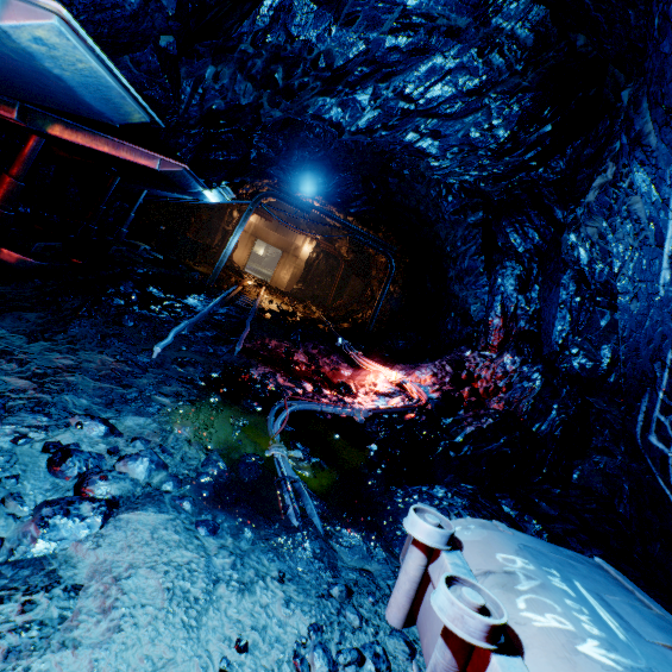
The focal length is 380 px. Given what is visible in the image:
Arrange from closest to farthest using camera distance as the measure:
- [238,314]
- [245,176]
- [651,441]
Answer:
[651,441]
[238,314]
[245,176]

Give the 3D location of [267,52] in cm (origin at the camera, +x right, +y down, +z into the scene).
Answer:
(-68, -276, 378)

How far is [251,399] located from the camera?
4580mm

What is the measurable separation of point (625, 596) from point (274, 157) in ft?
30.8

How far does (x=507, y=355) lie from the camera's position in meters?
6.60

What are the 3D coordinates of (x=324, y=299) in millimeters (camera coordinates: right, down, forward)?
(-795, -2252, 23811)

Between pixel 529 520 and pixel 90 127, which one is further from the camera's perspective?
pixel 90 127

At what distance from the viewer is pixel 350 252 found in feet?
61.0

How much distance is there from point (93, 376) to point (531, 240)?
6.79 metres

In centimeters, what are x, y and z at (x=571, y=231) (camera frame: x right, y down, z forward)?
(217, -96, 363)

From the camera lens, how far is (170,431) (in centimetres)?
303

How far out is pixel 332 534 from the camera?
108 inches

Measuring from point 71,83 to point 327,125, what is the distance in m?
2.42

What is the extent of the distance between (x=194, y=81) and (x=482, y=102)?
117 inches

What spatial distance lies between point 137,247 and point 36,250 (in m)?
4.67

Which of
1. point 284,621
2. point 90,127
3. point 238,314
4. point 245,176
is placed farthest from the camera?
point 245,176

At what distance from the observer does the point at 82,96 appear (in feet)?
9.49

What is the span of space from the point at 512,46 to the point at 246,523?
4.56 m

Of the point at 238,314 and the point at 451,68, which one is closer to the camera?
the point at 451,68

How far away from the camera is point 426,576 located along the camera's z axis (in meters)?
2.23

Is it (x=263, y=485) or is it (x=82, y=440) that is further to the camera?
(x=263, y=485)

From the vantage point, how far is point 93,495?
77.7 inches

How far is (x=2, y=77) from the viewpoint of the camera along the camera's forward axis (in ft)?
9.42
